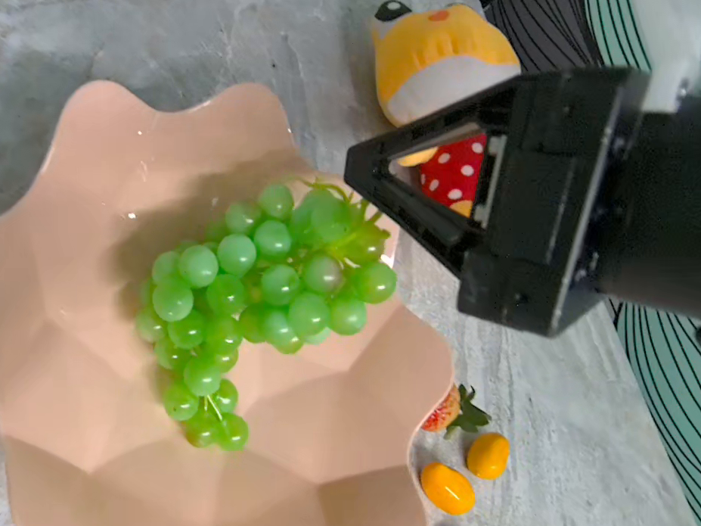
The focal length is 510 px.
> Where along the depth axis is the salmon-pink fruit bowl seen at [110, 474], counting from the camera?
a. 51.5 cm b. 20.2 cm c. 12.7 cm d. 32.3 cm
b
> If I'm looking through this camera, how far away is point [4, 284]?
a. 27.0 cm b. 17.2 cm
b
> For the log: distance between point [352, 48] and the salmon-pink fruit bowl seen at [110, 474]?
a. 18.8 cm b. 80.5 cm c. 166.5 cm d. 39.0 cm
d
